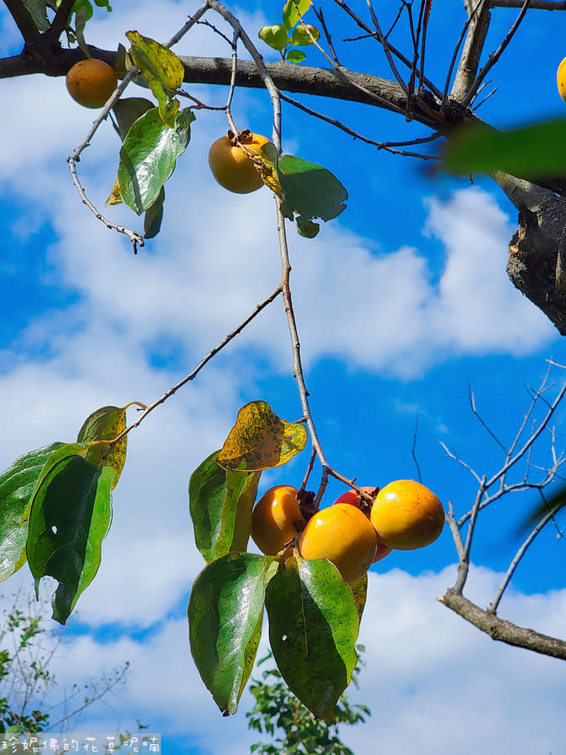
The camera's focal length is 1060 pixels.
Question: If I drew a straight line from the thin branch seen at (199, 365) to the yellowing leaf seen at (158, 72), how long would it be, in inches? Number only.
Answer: 11.0

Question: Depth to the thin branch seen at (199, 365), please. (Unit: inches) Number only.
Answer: 33.6

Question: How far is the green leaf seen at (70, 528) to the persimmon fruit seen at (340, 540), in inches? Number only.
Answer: 9.1

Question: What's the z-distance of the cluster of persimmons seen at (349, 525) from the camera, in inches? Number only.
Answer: 29.6

